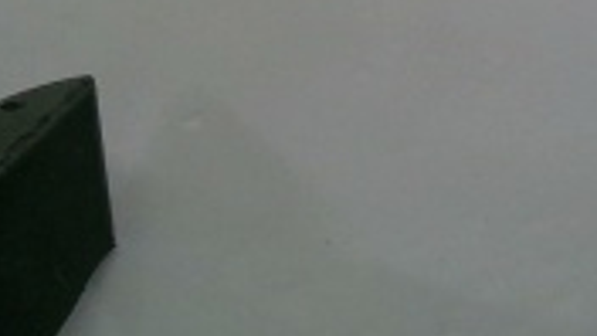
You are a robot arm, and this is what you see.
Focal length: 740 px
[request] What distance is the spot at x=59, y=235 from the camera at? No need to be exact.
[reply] The spot at x=59, y=235 sits 8 cm from the camera.
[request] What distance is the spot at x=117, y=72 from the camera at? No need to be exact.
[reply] The spot at x=117, y=72 sits 11 cm from the camera.
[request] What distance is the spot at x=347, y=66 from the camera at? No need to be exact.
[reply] The spot at x=347, y=66 sits 11 cm from the camera.
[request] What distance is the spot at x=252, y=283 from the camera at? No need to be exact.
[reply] The spot at x=252, y=283 sits 10 cm from the camera.
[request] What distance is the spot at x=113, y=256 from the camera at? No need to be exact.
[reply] The spot at x=113, y=256 sits 10 cm from the camera.
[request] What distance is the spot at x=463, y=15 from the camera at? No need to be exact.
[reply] The spot at x=463, y=15 sits 11 cm from the camera.
